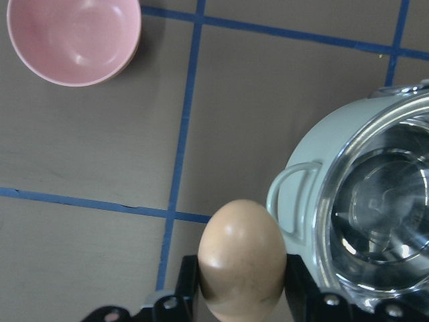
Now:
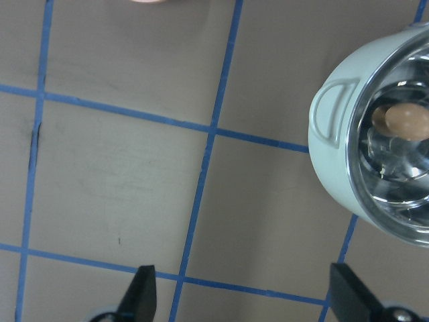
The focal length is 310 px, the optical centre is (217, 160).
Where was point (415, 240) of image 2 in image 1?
out of view
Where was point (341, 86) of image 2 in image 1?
[303, 171]
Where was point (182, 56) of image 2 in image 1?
[131, 136]
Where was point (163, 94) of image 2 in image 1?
[112, 178]
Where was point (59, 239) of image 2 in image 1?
out of view
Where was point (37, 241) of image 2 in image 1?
out of view
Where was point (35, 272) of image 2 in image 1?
out of view
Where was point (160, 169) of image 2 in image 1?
[113, 263]
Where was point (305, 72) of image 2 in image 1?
[269, 144]
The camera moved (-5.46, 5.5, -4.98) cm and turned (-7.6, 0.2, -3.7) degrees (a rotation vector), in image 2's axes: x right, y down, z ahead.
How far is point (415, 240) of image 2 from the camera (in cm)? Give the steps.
Same point in image 1: out of view, so can't triangulate
Depth ≈ 33.7 cm
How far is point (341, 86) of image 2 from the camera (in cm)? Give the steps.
Same point in image 1: (303, 171)
Lens distortion: small
Corrected for the turn = (303, 171) rotated by (7.6, -0.2, 3.7) degrees = (303, 135)
Shift in y = 135 - 86 = 49 px
Pixels from centre = 135 - 160 = -25 px
Depth = (focal length * move down - pixels from centre * move ahead) / shift = (310 * 5.5 - (-25) * (-4.98)) / 49 = (1705 - 124.5) / 49 = 1580.5 / 49 = 32.3 cm
